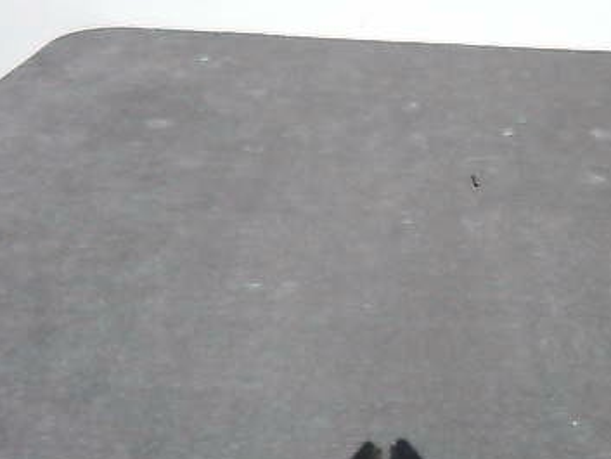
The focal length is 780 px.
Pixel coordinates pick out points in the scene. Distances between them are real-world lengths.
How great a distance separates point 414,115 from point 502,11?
0.193 metres

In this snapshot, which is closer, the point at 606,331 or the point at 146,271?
the point at 606,331

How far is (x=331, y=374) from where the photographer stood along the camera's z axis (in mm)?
321

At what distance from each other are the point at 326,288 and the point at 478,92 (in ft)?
0.987

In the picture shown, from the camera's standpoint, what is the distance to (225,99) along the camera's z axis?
60.0 cm

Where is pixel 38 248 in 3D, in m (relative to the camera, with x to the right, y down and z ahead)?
(-0.134, 0.010, 0.415)

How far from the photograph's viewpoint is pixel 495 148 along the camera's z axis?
1.710 ft

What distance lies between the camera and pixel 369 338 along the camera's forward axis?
343 mm

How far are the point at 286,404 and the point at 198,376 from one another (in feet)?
0.133

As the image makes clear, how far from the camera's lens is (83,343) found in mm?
345

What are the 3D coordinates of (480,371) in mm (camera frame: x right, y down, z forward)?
(73, 59, 320)

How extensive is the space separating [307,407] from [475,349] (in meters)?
0.080

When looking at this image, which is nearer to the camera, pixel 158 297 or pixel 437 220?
pixel 158 297

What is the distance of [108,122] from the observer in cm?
56.3

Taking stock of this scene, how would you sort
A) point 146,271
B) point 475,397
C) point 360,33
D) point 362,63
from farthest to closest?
point 360,33 > point 362,63 > point 146,271 > point 475,397

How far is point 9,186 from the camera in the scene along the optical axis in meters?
0.478

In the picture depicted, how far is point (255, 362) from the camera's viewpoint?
0.331m

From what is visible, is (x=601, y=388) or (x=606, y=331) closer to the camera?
(x=601, y=388)

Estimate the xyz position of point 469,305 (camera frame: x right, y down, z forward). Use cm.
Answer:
(7.7, 3.6, 36.3)

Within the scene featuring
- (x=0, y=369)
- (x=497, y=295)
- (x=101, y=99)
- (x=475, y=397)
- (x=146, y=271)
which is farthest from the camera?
(x=101, y=99)

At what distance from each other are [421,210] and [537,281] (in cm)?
9.0

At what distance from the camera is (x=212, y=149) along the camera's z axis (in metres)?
0.520

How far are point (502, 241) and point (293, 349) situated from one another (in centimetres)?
14.3
